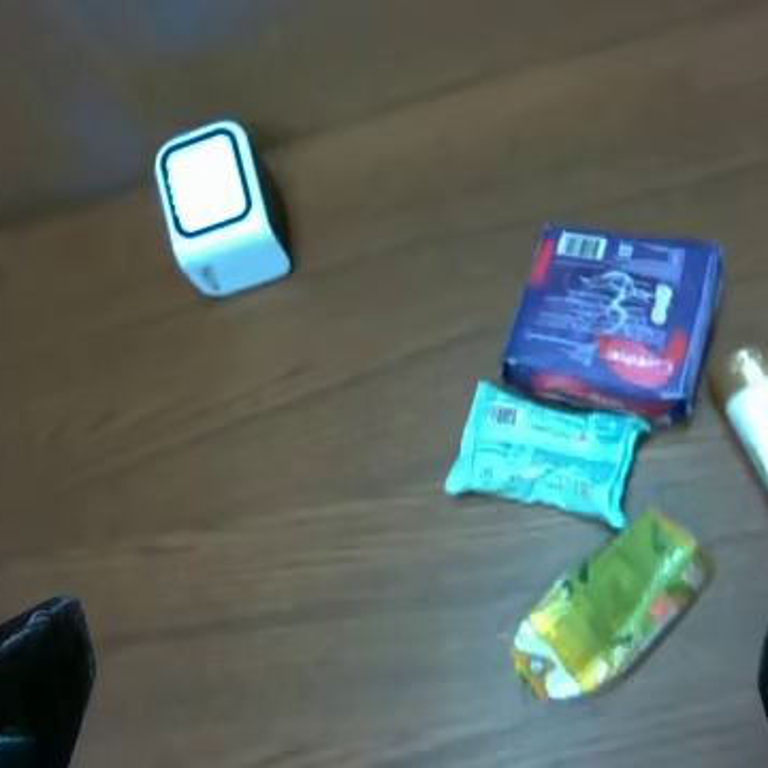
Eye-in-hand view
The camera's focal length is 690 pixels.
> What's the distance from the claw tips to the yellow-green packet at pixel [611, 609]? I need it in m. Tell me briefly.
Looks like 0.352 metres.
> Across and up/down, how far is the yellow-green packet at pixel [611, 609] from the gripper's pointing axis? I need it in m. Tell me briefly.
Shift 0.111 metres right and 0.224 metres down.
